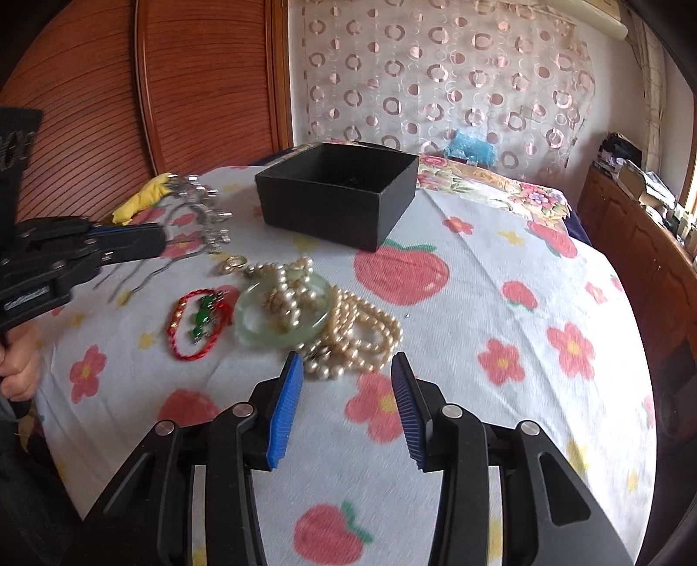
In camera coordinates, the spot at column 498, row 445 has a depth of 6.3 centimetres.
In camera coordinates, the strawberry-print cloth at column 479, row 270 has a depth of 21.5 centimetres.
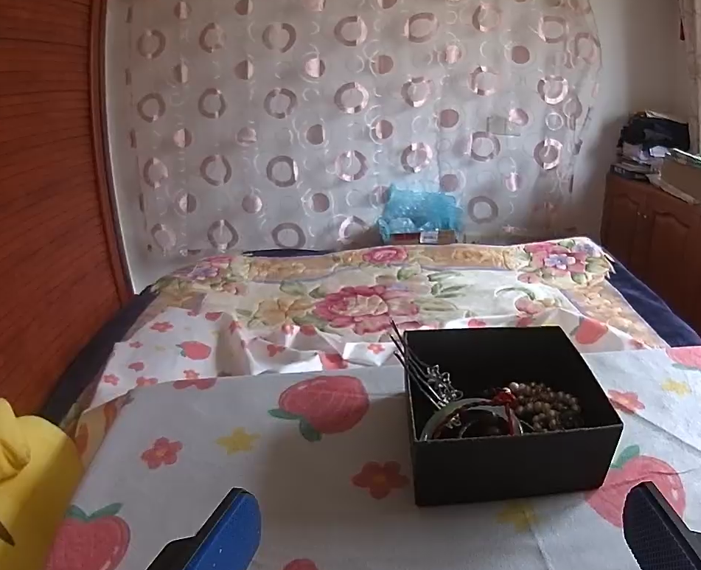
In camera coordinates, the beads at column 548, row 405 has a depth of 29.0 centimetres.
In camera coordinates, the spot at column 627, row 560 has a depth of 18.9 centimetres.
